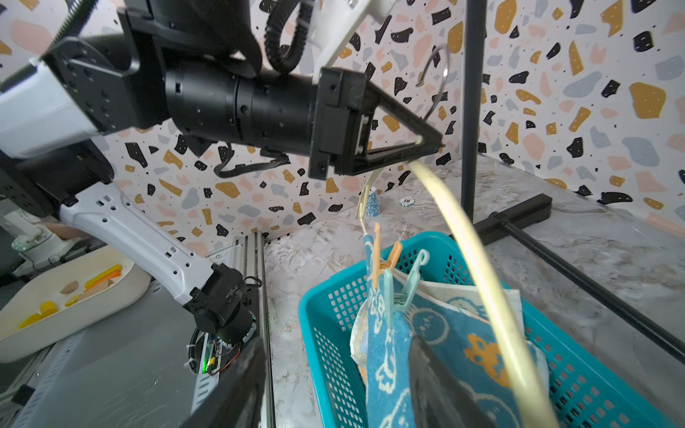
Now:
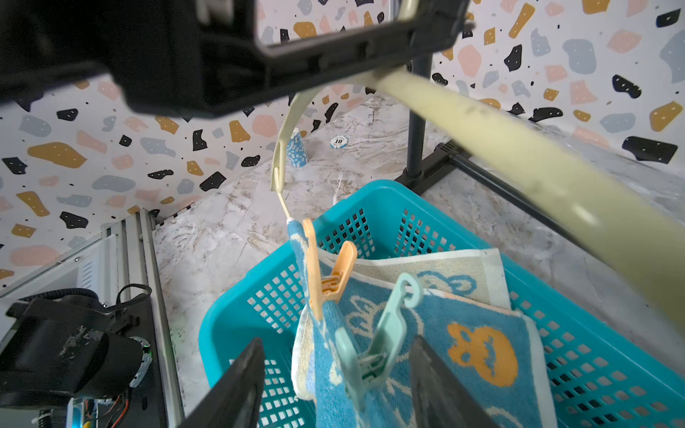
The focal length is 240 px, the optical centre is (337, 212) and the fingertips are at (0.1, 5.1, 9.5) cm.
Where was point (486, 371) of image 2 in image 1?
[493, 372]
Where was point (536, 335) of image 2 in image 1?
[543, 363]
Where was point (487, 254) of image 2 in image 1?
[510, 292]
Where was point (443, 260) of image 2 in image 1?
[475, 292]
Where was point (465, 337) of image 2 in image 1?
[480, 345]
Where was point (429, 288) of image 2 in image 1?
[459, 307]
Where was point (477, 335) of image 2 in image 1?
[491, 348]
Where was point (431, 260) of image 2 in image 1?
[466, 290]
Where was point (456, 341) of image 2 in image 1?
[472, 346]
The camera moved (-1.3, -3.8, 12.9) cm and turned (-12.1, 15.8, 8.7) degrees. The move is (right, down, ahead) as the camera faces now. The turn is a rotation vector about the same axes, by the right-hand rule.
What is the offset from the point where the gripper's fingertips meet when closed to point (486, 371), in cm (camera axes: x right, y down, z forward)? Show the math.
Same point in image 1: (493, 372)
Lens distortion: small
Without the rotation = (493, 372) rotated by (12.1, -15.8, -8.7) degrees = (416, 278)
Disparity in y = 278 - 371 = -93 px
Pixels from centre = 278 - 212 = 66 px
Depth = (focal length * move down - pixels from centre * move ahead) / disparity = (240 * (-3.8) - 66 * 12.9) / (-93) = (-912 - 851.4) / (-93) = -1763.4 / (-93) = 19.0 cm
Right of the camera: about 11.9 cm
Down from the camera: about 11.8 cm
Offset = (right, down, depth) - fingertips = (11.9, 11.8, 19.0) - (0.1, 5.1, 9.5) = (11.8, 6.7, 9.5) cm
If I closed now, would that point be between the fingertips? no
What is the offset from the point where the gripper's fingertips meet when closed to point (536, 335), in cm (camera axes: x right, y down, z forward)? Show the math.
Same point in image 1: (543, 363)
Lens distortion: small
Without the rotation = (543, 363) rotated by (12.1, -15.8, -8.7) degrees = (449, 262)
Disparity in x = 449 - 536 = -87 px
Pixels from centre = 449 - 337 = 112 px
Depth = (focal length * move right - pixels from centre * move ahead) / disparity = (240 * (-1.3) - 112 * 12.9) / (-87) = (-312 - 1444.8) / (-87) = -1756.8 / (-87) = 20.2 cm
Right of the camera: about 16.8 cm
Down from the camera: about 9.6 cm
Offset = (right, down, depth) - fingertips = (16.8, 9.6, 20.2) - (0.1, 5.1, 9.5) = (16.7, 4.5, 10.7) cm
If I closed now, would that point be between the fingertips? no
